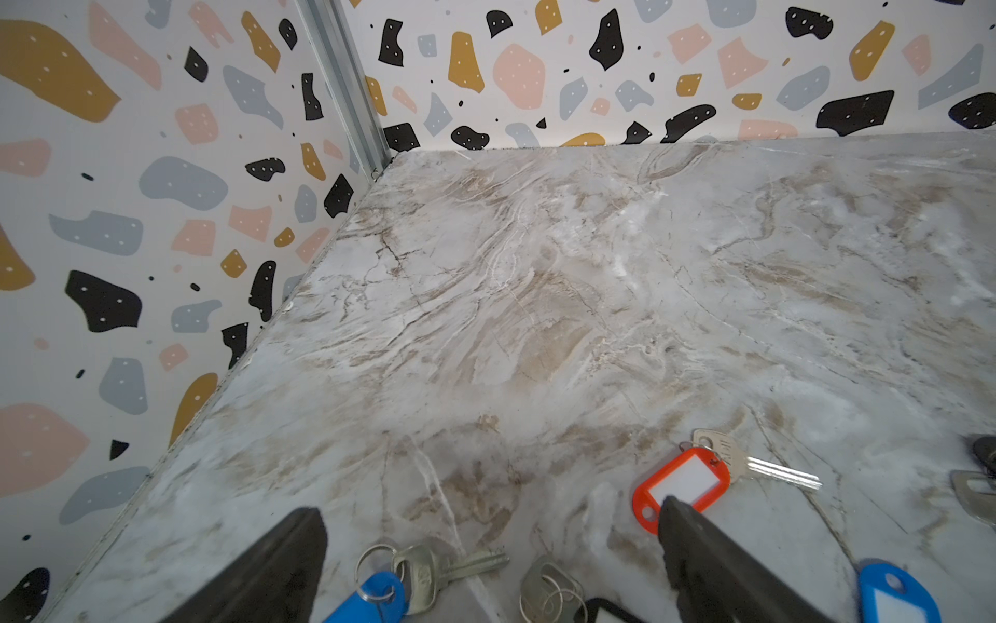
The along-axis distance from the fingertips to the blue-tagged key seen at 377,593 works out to 2.2 cm.
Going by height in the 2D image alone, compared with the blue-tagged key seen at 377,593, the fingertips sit higher.
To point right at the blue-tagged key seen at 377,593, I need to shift 4.9 cm left and 7.5 cm down.
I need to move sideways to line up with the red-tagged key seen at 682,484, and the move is 8.9 cm right.
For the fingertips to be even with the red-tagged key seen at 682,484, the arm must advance 5.2 cm.
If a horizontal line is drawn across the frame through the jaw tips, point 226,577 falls below it.
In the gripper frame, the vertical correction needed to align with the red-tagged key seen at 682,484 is 4.8 cm down.
